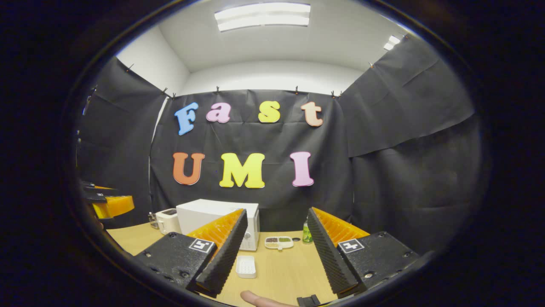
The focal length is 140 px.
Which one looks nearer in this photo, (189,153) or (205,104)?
(189,153)

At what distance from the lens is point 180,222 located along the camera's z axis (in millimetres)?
489

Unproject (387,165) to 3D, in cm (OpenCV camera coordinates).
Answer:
(68.0, 6.0, 59.7)

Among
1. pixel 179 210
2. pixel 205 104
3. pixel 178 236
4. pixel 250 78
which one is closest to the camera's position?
pixel 178 236

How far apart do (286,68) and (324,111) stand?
1300mm

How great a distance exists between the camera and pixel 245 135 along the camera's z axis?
1.097 m

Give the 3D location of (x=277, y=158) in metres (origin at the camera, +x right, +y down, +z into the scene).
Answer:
(0.030, 0.018, 1.049)

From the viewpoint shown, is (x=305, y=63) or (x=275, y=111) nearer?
(x=275, y=111)

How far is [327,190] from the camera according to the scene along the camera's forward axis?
961 millimetres

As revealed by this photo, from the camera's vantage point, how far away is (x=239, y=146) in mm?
1074

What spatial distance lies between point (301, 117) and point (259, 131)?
0.389 metres

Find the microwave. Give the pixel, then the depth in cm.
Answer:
(200,211), 53.9 cm

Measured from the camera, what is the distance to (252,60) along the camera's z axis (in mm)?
1840

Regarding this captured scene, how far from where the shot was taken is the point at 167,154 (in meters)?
0.898

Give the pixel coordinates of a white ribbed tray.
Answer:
(246, 266)

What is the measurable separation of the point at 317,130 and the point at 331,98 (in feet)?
1.609

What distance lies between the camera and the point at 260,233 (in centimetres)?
79.8

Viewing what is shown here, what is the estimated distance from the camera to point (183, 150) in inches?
38.35

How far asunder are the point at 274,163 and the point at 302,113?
1.874 ft
